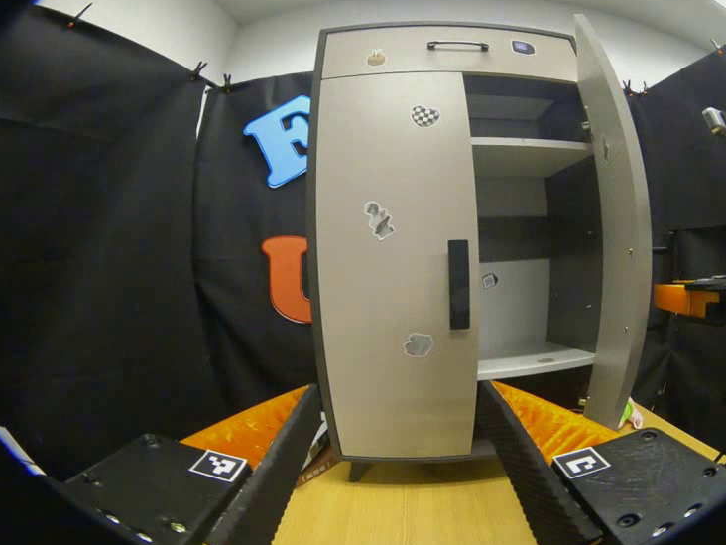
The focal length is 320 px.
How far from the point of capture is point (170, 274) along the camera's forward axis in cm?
82.2

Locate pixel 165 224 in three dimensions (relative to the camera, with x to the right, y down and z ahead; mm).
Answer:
(-593, -145, 802)

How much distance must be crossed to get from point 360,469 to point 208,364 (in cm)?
62.0

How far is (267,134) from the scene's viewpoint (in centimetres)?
94.8

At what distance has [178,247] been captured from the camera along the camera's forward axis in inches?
33.52

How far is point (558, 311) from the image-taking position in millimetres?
644

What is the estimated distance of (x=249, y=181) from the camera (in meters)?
0.973

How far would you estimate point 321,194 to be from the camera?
465 millimetres

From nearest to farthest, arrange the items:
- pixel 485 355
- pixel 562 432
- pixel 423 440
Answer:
pixel 562 432 → pixel 423 440 → pixel 485 355

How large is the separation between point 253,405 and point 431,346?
869 millimetres

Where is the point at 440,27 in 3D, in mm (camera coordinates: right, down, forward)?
(126, -518, 410)

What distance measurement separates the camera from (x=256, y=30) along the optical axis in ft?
4.235

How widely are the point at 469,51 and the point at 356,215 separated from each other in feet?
1.310

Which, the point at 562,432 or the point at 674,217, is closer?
the point at 562,432

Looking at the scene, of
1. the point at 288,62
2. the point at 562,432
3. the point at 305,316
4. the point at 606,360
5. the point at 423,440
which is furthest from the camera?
the point at 288,62

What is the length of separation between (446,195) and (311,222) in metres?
0.208

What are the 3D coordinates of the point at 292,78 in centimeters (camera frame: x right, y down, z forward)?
(-28.3, -77.3, 92.4)

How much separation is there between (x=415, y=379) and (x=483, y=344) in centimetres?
33.5

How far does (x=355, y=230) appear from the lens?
1.533 feet

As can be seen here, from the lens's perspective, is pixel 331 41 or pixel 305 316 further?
pixel 305 316

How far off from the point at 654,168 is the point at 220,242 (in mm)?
1592

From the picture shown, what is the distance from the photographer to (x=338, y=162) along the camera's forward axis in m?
0.458
